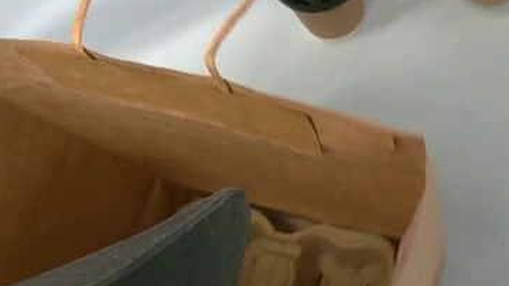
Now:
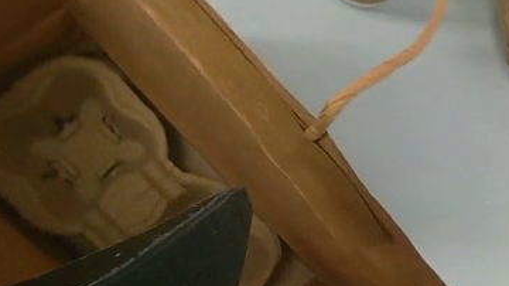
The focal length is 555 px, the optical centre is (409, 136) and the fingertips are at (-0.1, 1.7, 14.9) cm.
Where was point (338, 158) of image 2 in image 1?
[247, 92]
